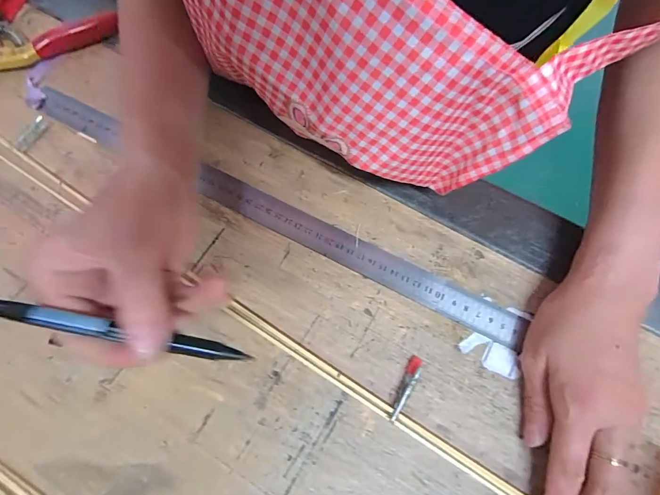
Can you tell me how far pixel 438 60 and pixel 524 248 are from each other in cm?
18.9

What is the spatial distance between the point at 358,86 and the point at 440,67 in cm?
4.4

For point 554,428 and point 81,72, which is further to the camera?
point 81,72

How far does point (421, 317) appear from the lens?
285 millimetres

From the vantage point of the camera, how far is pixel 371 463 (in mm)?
248

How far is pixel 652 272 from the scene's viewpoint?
253 mm

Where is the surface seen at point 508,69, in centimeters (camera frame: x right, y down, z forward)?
(9.3, -9.3, 18.9)

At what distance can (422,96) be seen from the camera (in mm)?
199

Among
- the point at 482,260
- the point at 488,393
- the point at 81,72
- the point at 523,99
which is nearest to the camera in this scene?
the point at 523,99

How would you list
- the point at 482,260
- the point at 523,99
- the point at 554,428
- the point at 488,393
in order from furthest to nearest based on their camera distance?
1. the point at 482,260
2. the point at 488,393
3. the point at 554,428
4. the point at 523,99

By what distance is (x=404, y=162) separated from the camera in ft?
0.80

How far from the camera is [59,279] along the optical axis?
6.97 inches

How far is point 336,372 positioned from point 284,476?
7.5 centimetres

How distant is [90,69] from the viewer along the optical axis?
1.229 feet

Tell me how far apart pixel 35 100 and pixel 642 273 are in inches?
21.15

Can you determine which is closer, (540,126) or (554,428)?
(540,126)

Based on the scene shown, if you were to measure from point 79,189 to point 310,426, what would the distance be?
0.28 meters

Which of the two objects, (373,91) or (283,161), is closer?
(373,91)

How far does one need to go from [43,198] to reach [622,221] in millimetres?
459

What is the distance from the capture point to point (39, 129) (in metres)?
0.34

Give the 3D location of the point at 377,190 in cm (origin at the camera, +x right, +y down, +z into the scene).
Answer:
(4.3, -5.2, 32.7)

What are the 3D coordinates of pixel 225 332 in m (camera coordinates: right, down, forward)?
(-0.079, 0.064, 0.273)

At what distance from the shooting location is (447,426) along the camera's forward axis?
256 millimetres
